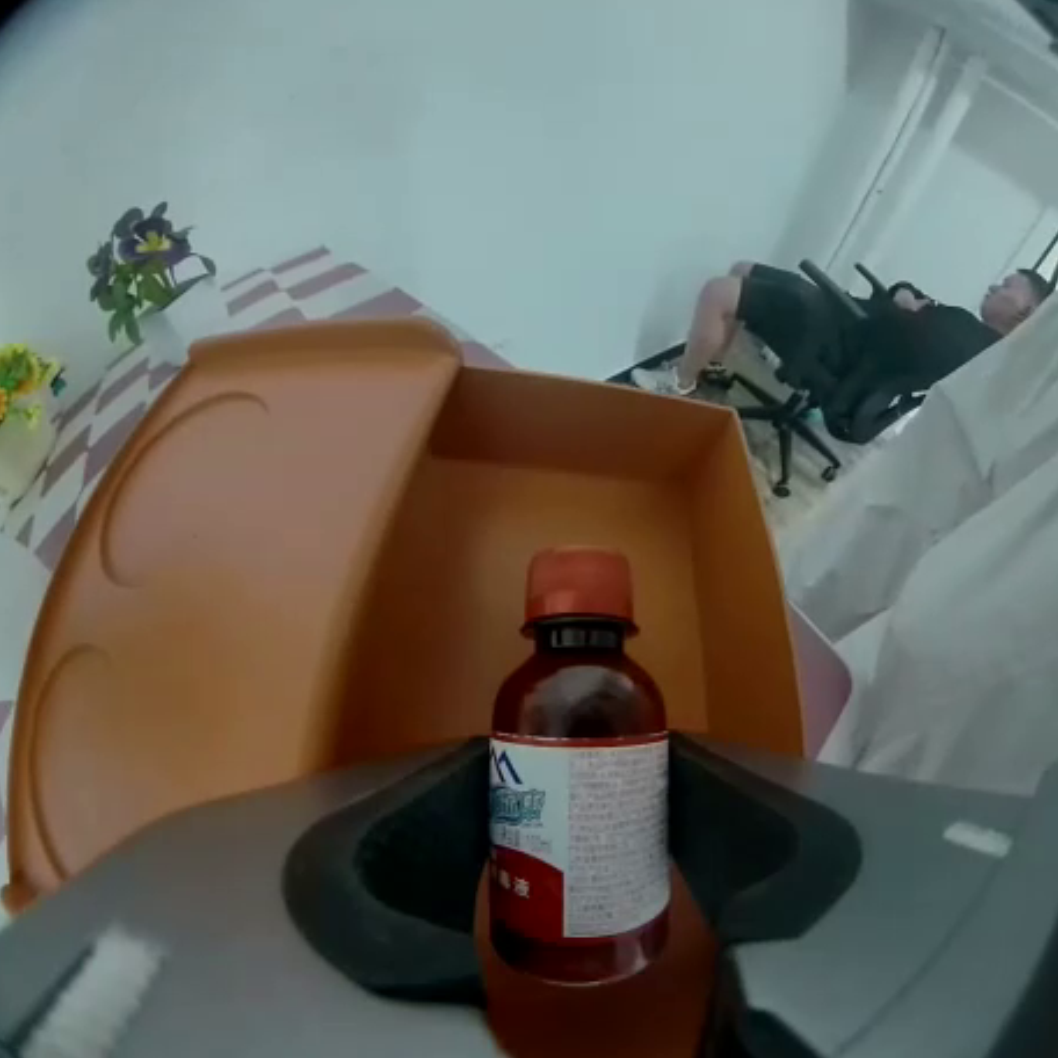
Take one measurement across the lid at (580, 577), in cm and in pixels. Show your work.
Actual size: about 1.9 cm
Opposite edges: (580, 614), (581, 547)
Apparent size = sqrt((581 - 580)^2 + (614 - 547)^2) = 67 px
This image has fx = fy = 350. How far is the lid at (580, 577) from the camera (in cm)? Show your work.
Depth = focal length * actual size / apparent size = 350 * 1.9 / 67 = 9.9 cm
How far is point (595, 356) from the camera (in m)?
0.972
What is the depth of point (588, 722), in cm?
7.9
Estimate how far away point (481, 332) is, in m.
0.678
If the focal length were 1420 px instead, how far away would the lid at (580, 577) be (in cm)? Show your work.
Depth = focal length * actual size / apparent size = 1420 * 1.9 / 67 = 40.3 cm
